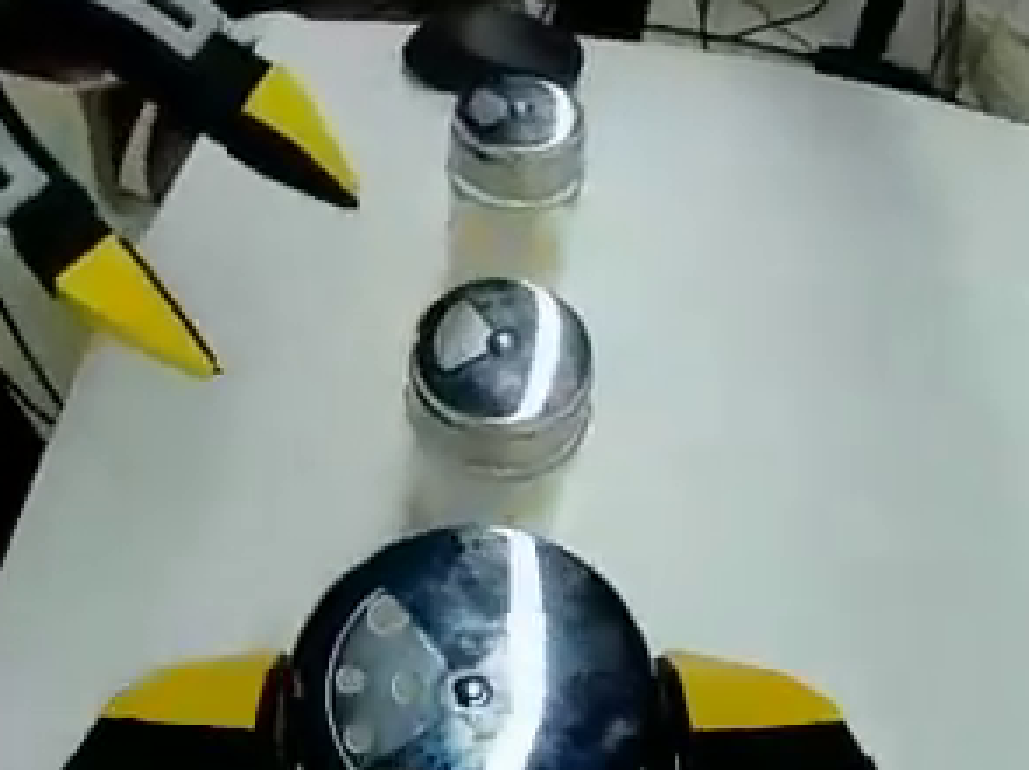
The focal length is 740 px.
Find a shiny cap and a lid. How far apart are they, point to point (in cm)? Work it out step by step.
Shiny cap: pixel (498, 358), depth ≈ 18.1 cm
Lid: pixel (474, 698), depth ≈ 9.7 cm
Difference across the image ≈ 4.7 cm
Depth difference = 18.1 - 9.7 = 8.4 cm
Straight-line distance = √(difference across the image² + depth difference²) = √(4.7² + 8.4²) = 9.6 cm
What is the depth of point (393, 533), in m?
0.245
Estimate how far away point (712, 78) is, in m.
0.457
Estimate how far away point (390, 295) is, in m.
0.321
